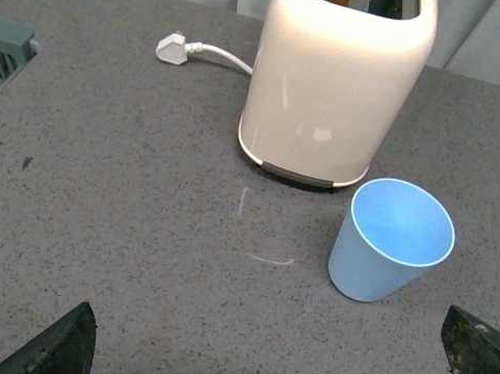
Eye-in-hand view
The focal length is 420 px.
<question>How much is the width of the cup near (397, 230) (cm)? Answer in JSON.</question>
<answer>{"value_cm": 9.8}</answer>
